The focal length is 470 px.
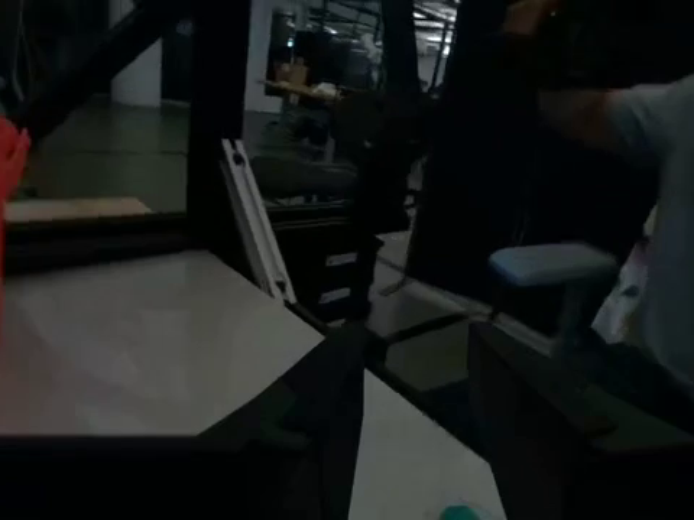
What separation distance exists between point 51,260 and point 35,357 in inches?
4.54

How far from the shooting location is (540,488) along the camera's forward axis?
68 mm

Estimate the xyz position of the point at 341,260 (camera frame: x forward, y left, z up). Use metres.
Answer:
(0.549, 0.005, -0.001)

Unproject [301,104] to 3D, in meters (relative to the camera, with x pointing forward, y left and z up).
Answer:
(3.777, 0.355, 1.240)

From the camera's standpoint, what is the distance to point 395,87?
531 mm

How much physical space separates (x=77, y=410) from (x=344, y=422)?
0.700 ft

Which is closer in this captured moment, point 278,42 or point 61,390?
point 61,390

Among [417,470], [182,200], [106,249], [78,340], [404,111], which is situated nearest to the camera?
[417,470]

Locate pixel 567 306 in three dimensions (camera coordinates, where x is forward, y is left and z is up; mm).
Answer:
(833, -407, -87)

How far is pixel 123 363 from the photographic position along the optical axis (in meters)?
0.28

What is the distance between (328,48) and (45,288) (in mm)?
3688

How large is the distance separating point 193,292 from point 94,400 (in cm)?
12.8

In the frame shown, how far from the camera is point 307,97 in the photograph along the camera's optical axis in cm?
375.6

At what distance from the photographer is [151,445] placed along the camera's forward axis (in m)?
0.04

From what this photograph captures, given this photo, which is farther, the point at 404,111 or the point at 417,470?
the point at 404,111

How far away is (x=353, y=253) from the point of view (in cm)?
56.0

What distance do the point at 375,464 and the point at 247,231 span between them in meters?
0.23

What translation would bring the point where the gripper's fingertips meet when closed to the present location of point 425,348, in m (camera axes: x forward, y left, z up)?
(1.821, -0.313, -0.350)

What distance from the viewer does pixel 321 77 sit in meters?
3.71

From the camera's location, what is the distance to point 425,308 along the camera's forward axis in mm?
2289

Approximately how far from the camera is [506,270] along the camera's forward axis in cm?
72.4

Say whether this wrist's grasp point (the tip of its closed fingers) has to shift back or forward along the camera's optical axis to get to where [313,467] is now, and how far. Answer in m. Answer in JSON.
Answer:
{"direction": "back", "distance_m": 0.052}

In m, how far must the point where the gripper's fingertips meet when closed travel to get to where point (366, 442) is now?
0.15

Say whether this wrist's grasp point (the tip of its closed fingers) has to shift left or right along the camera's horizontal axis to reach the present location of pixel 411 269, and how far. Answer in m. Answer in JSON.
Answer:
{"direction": "right", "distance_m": 0.349}

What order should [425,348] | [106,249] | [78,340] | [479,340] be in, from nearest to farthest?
[479,340], [78,340], [106,249], [425,348]

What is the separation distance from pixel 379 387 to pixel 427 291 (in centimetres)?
226.6

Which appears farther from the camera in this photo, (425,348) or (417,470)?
(425,348)
